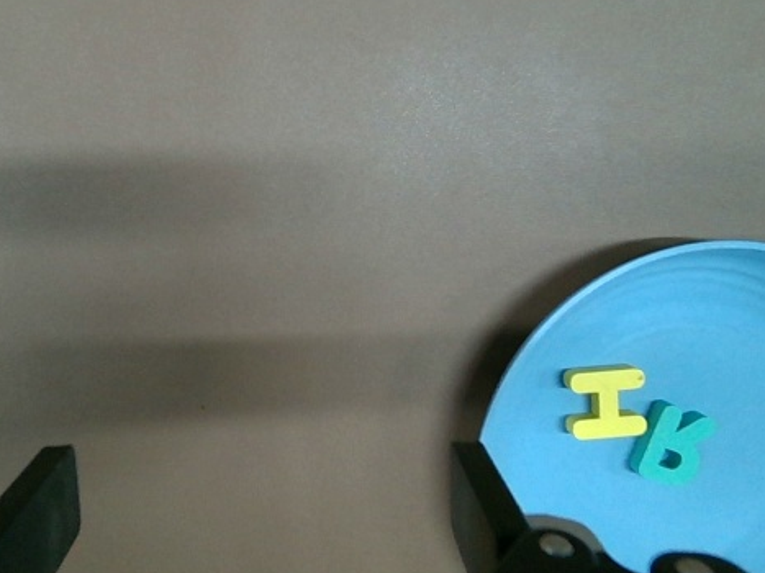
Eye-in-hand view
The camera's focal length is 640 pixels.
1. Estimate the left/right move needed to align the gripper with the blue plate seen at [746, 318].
20 cm to the right
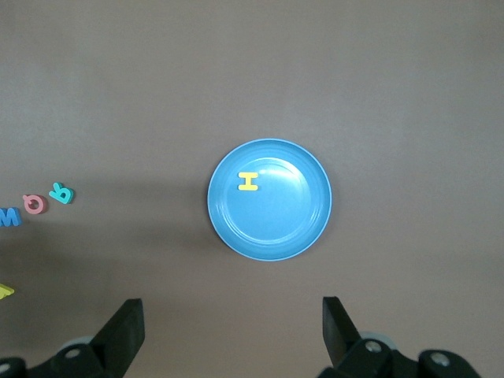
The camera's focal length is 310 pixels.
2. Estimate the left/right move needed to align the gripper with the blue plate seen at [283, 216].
6 cm to the right
